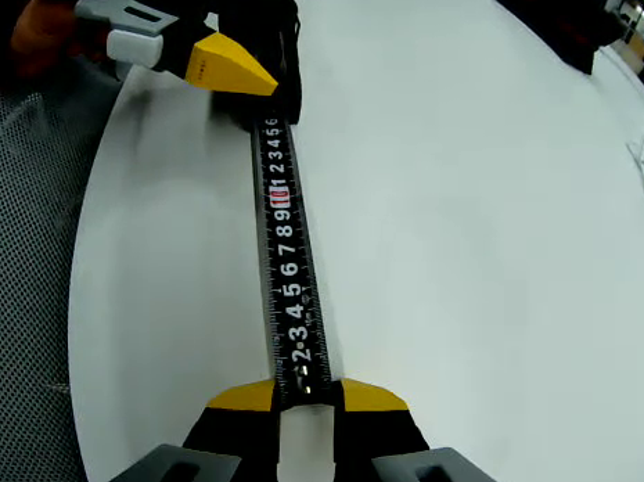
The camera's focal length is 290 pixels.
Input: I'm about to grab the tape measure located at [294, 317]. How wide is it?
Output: about 2.3 centimeters
